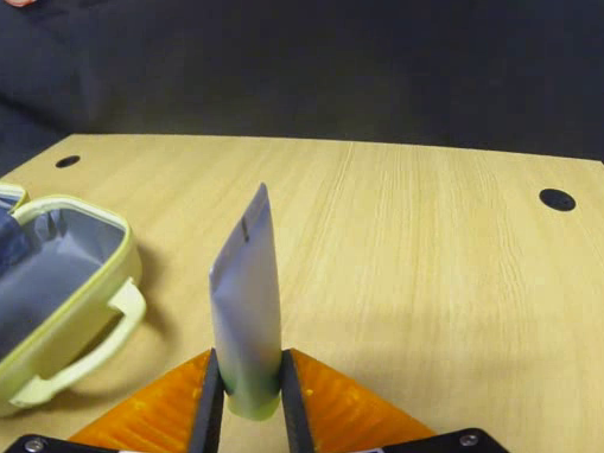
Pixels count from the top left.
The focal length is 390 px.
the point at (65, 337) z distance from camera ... 247 millimeters
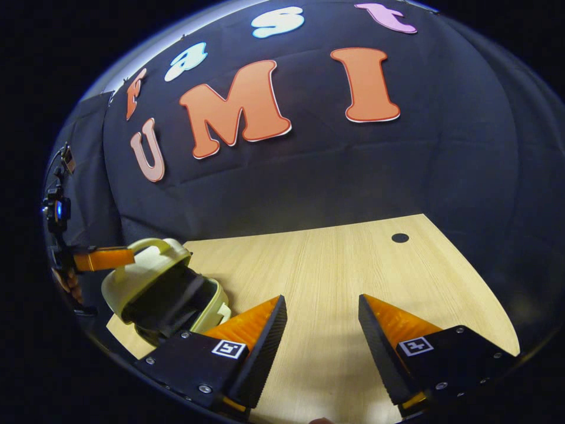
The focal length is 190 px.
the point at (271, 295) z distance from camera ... 412 millimeters
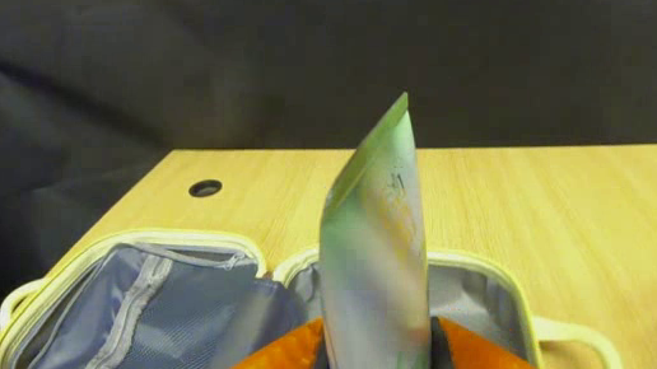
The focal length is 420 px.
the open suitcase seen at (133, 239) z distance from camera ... 432 millimeters
